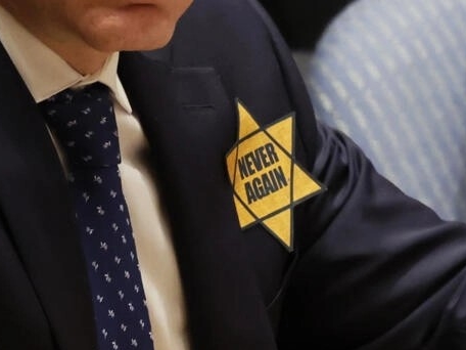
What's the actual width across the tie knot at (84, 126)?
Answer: 0.04 m
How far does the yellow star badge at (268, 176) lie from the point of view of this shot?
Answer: 1.73 m
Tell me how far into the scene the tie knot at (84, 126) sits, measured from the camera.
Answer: 1.57 m
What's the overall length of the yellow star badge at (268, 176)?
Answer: 0.12 m
